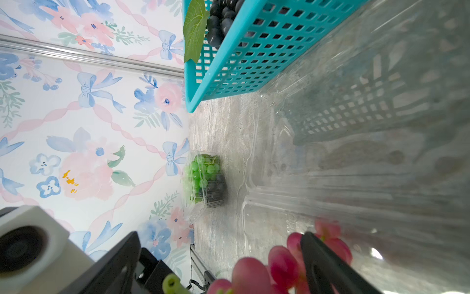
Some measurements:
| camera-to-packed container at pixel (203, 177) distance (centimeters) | 39.3 |
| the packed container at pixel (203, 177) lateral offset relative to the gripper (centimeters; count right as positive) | -5.8 |
